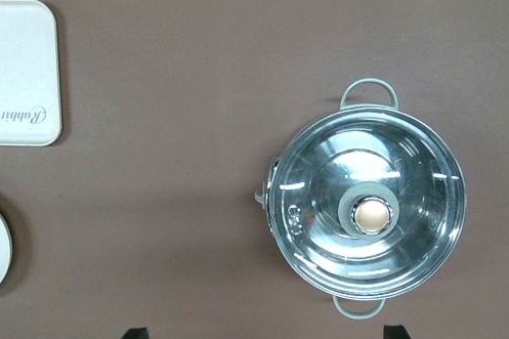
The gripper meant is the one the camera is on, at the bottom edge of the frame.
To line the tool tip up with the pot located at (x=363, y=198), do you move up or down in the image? up
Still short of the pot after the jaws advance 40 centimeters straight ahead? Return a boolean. false
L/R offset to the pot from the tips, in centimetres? right: 9.1 centimeters
